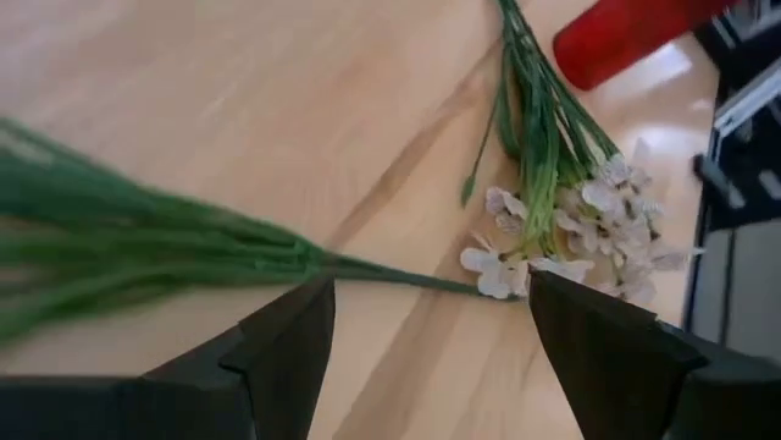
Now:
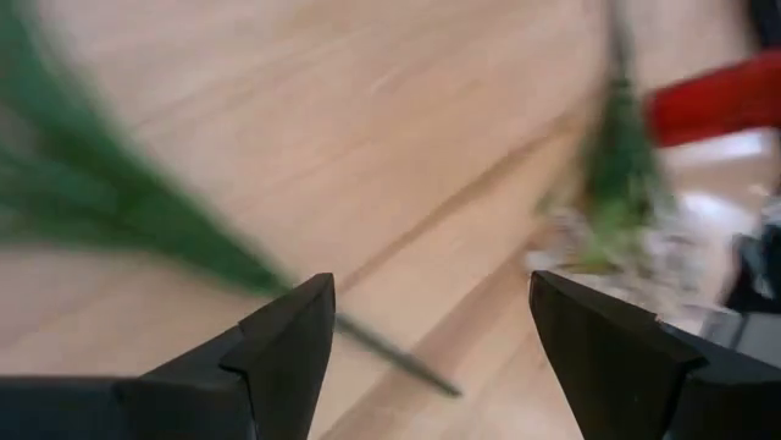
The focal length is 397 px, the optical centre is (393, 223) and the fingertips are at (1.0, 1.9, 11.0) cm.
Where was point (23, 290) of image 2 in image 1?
out of view
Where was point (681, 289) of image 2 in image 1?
[647, 237]
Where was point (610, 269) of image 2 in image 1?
[569, 237]
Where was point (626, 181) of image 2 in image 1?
[554, 137]
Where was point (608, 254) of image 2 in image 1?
[559, 223]
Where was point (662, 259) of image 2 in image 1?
[618, 211]
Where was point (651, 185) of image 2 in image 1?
[582, 132]
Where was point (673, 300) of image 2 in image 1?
[640, 252]
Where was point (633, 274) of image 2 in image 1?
[593, 236]
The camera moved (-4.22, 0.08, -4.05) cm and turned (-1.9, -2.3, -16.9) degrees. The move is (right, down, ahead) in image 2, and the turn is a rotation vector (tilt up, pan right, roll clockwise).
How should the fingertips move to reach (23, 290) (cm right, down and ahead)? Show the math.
In image 1: out of view, so can't triangulate
Estimated depth: about 11.9 cm
Right of the camera = (x - centre x) * depth / focal length = (23 - 393) * 11.9 / 397 = -11.1 cm
Down from the camera = (y - centre y) * depth / focal length = (290 - 223) * 11.9 / 397 = 2.0 cm
Offset = (right, down, depth) - fingertips = (-11.1, 2.0, 11.9) - (1.0, 1.9, 11.0) = (-12.1, 0.1, 0.9) cm
If I closed now, would that point be between the fingertips? no
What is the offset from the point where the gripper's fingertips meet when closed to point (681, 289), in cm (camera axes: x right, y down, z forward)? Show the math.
In image 1: (647, 237)
Lens distortion: small
With the camera's turn undone = (647, 237) rotated by (1.9, 2.3, 16.9) degrees = (655, 301)
Parallax in x = 655 - 681 = -26 px
Pixels from centre = 655 - 393 = 262 px
Depth = (focal length * move right - pixels from centre * move ahead) / parallax = (397 * (-4.22) - 262 * (-4.05)) / (-26) = (-1675.34 - (-1061.1)) / (-26) = -614.24 / (-26) = 23.6 cm
Right of the camera: about 17.4 cm
Down from the camera: about 4.0 cm
Offset = (right, down, depth) - fingertips = (17.4, 4.0, 23.6) - (1.0, 1.9, 11.0) = (16.4, 2.1, 12.6) cm
If I closed now, would that point be between the fingertips? no
